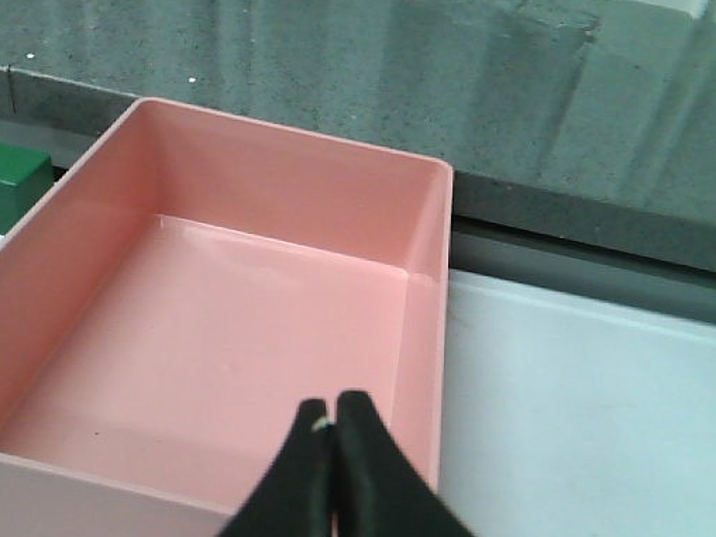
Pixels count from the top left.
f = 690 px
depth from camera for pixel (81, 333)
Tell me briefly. Pixel (81, 333) is at a depth of 0.445 metres.
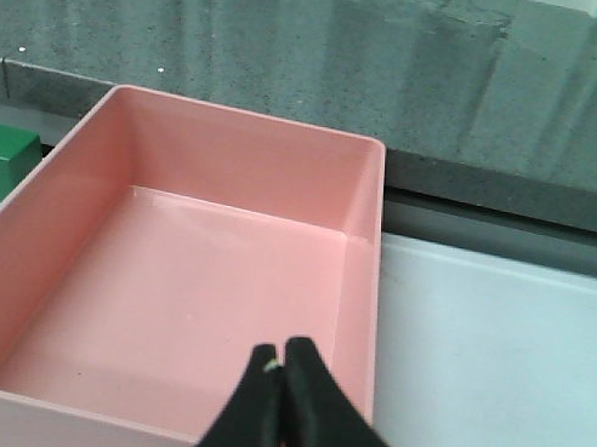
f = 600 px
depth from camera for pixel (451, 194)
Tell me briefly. Pixel (451, 194) is at a depth of 0.549 metres.
